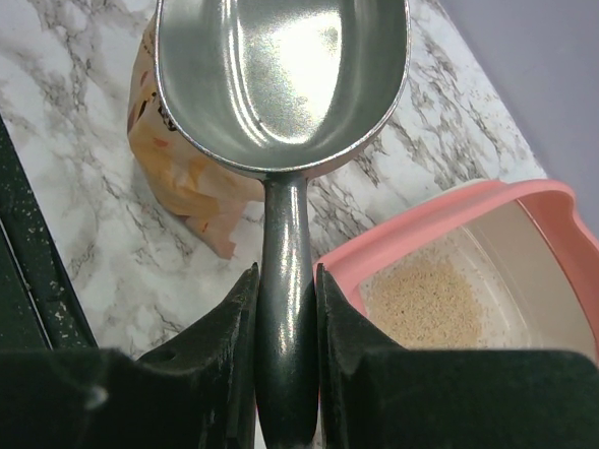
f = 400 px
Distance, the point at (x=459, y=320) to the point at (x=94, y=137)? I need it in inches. 19.3 inches
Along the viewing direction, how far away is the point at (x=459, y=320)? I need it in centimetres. 51.0 centimetres
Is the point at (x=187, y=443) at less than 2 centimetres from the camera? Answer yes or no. No
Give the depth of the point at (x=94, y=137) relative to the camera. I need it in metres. 0.442 metres
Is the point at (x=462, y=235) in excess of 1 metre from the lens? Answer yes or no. No
